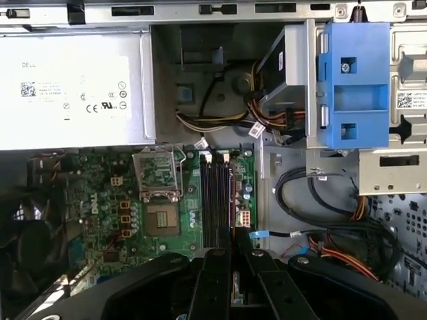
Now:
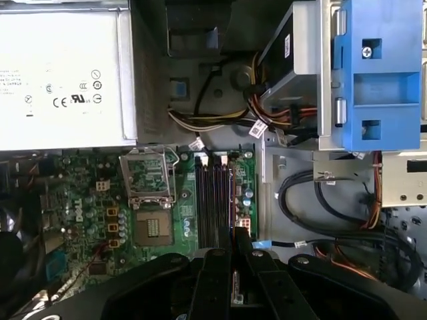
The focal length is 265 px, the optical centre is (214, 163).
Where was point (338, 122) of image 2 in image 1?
[322, 125]
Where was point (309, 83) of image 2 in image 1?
[300, 90]
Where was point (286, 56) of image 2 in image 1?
[280, 69]
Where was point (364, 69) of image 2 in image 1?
[343, 81]
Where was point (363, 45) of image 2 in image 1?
[342, 62]
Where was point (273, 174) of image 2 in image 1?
[270, 170]
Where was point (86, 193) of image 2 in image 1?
[101, 187]
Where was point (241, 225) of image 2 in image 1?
[241, 217]
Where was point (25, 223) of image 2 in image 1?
[51, 213]
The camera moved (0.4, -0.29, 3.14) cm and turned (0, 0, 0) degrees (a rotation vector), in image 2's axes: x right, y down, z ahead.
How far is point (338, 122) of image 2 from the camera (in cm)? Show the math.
In image 1: (322, 125)
Lens distortion: small
Without the rotation = (322, 125) rotated by (0, 0, 0) degrees = (322, 125)
Parallax in x = 322 − 338 = -16 px
Pixels from centre = 322 − 214 = 108 px
Depth = (focal length × move right − pixels from centre × move ahead) / parallax = (265 × 0.4 − 108 × 3.14) / (-16) = (106 − 339.12) / (-16) = -233.12 / (-16) = 14.6 cm
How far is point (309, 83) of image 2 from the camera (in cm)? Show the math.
In image 1: (300, 90)
Lens distortion: small
Without the rotation = (300, 90) rotated by (0, 0, 0) degrees = (300, 90)
Parallax in x = 300 − 309 = -9 px, too small to triangulate
Depth by eye ≈ 17.2 cm
